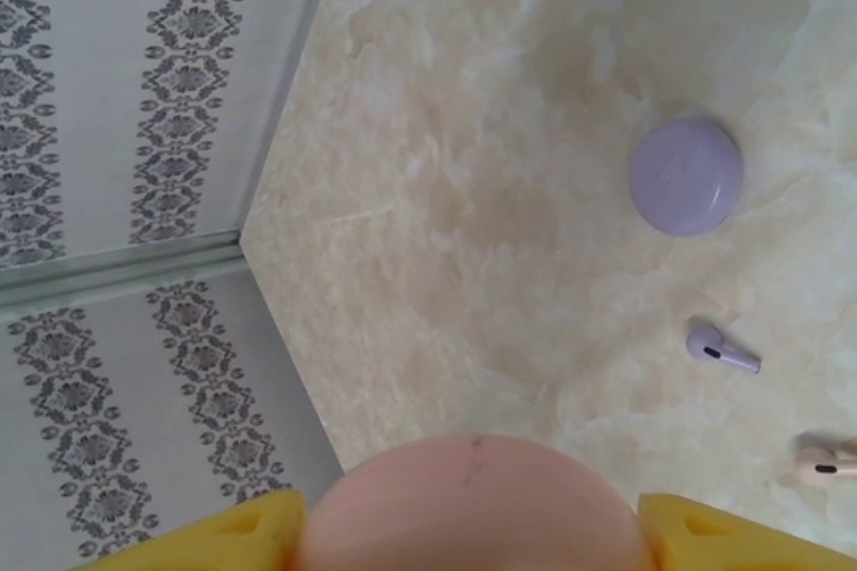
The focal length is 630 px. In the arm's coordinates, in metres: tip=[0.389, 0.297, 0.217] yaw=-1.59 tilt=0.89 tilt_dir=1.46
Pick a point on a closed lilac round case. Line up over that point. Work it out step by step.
Closed lilac round case: pixel (686, 177)
Spot straight below the gripper: (475, 529)
Gap right in the picture ≈ -0.085 m (measured parallel to the ground, though from here the point appears right of the landing spot)
Gap up in the picture ≈ 0.017 m
Picture right, in the arm's axes = (cos(yaw), sin(yaw)) = (cos(-1.59), sin(-1.59)) = (-0.019, -1.000)
Picture up, in the arm's axes = (-sin(yaw), cos(yaw)) = (1.000, -0.019)
Move = gap right × picture right + gap up × picture up = -0.085 × (-0.019, -1.000) + 0.017 × (1.000, -0.019) = (0.019, 0.085) m
Goal = tip + move = (0.389, 0.297) + (0.019, 0.085) = (0.408, 0.382) m
Length of the move = √(0.019² + 0.085²) = 0.087 m
Lined up before the move (within 0.02 m)? 0.087 ≥ 0.02, so no
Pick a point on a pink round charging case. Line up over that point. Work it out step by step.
Pink round charging case: pixel (479, 557)
Spot straight below the gripper: (475, 529)
Gap right in the picture ≈ 0.013 m
Gap up in the picture ≈ 0.011 m (measured parallel to the ground, though from here the point appears below the landing spot)
Picture right, in the arm's axes = (cos(yaw), sin(yaw)) = (cos(-1.59), sin(-1.59)) = (-0.019, -1.000)
Picture up, in the arm's axes = (-sin(yaw), cos(yaw)) = (1.000, -0.019)
Move = gap right × picture right + gap up × picture up = 0.013 × (-0.019, -1.000) + 0.011 × (1.000, -0.019) = (0.011, -0.013) m
Goal = tip + move = (0.389, 0.297) + (0.011, -0.013) = (0.400, 0.284) m
Length of the move = √(0.011² + (-0.013)²) = 0.017 m
Lined up before the move (within 0.02 m)? 0.017 < 0.02, so yes
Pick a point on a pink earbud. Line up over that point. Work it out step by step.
Pink earbud: pixel (840, 463)
Spot straight below the gripper: (475, 529)
Gap right in the picture ≈ -0.008 m (measured parallel to the ground, though from here the point appears right of the landing spot)
Gap up in the picture ≈ -0.085 m (measured parallel to the ground, though from here the point appears above the landing spot)
Picture right, in the arm's axes = (cos(yaw), sin(yaw)) = (cos(-1.59), sin(-1.59)) = (-0.019, -1.000)
Picture up, in the arm's axes = (-sin(yaw), cos(yaw)) = (1.000, -0.019)
Move = gap right × picture right + gap up × picture up = -0.008 × (-0.019, -1.000) + (-0.085) × (1.000, -0.019) = (-0.085, 0.010) m
Goal = tip + move = (0.389, 0.297) + (-0.085, 0.010) = (0.304, 0.307) m
Length of the move = √((-0.085)² + 0.010²) = 0.086 m
Lined up before the move (within 0.02 m)? 0.086 ≥ 0.02, so no
